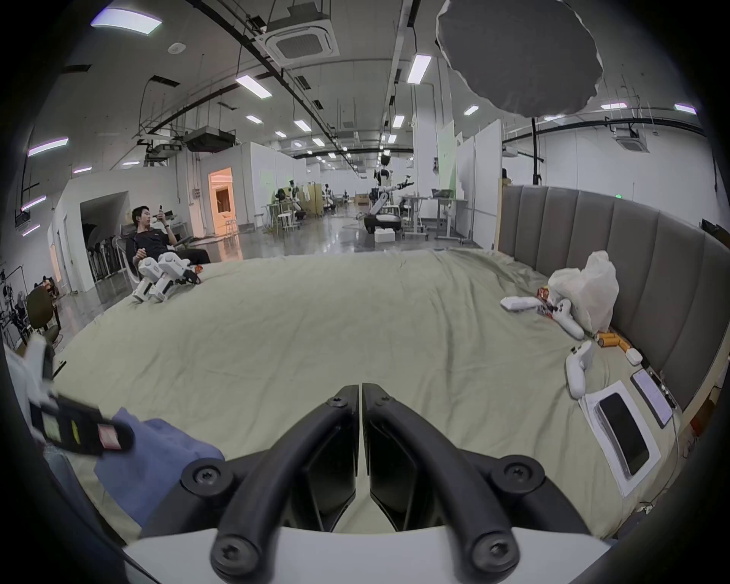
Point (402, 193) is at a depth of 4.15 m.
Between point (520, 375) and point (293, 165), the one that lies farther from the camera is point (293, 165).
The depth of point (210, 178) is 5.40 m.
The estimated depth of point (360, 271) from the camera is 0.77 m.
From the viewpoint of this photo, point (366, 232) is 4.27 m away.
The actual distance between point (366, 232) and point (360, 271) is close to 3.68 m.
Along the camera's viewing axis, point (302, 403) is 0.28 m out.
